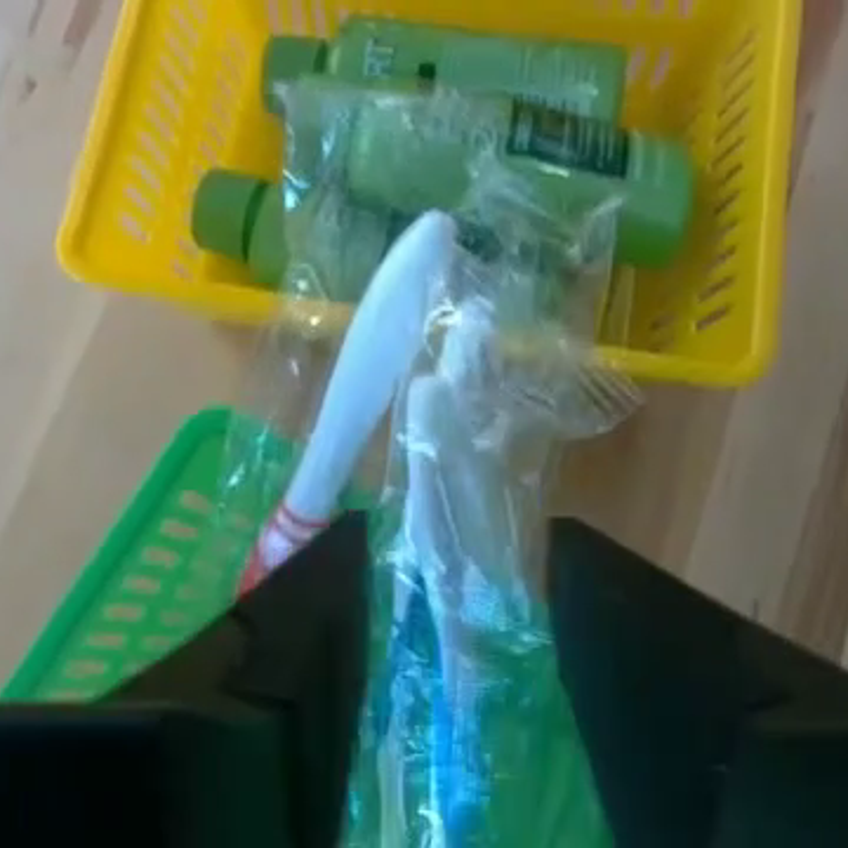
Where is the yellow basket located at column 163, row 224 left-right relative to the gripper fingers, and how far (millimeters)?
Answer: 68 millimeters left, more or less.
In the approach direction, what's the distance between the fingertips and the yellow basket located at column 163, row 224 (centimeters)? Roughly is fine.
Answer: About 10 centimeters, forward only.
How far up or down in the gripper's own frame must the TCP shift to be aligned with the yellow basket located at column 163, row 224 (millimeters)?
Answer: Shift 39 millimeters up.
